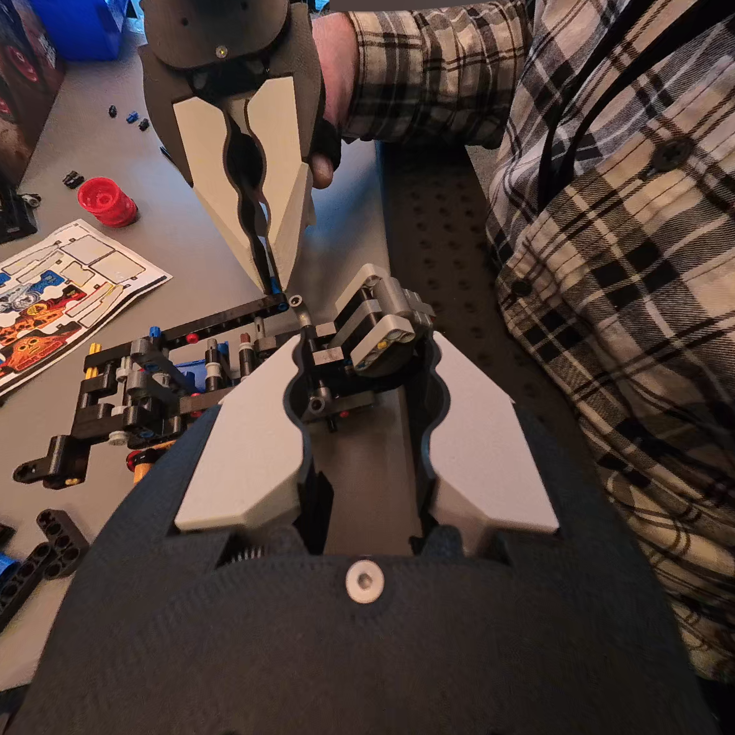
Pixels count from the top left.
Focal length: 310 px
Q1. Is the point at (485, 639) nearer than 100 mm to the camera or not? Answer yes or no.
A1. yes

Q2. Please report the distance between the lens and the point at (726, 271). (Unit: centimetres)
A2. 10.7

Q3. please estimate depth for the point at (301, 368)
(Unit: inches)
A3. 4.6

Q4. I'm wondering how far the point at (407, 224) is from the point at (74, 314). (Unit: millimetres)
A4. 255

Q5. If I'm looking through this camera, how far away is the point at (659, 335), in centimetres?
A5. 12.4

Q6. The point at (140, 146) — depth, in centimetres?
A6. 31.7

